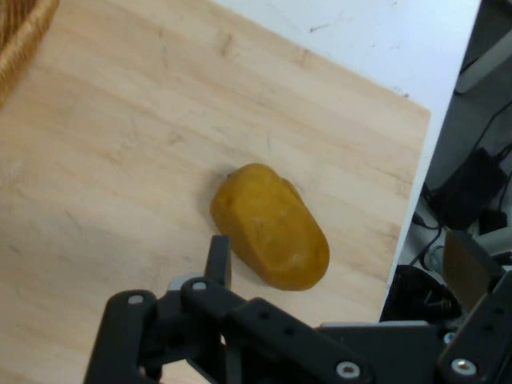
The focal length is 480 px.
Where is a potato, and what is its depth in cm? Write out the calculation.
Location: (272, 226)
Edges: (231, 174), (312, 285)
Apparent size = sqrt((312 - 231)^2 + (285 - 174)^2) = 137 px
Actual size: about 9.0 cm
Depth = focal length * actual size / apparent size = 480 * 9.0 / 137 = 31.5 cm
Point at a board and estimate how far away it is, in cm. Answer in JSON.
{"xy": [121, 160], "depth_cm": 34.3}
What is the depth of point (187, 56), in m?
0.39
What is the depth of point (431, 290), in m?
0.85
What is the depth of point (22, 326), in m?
0.29
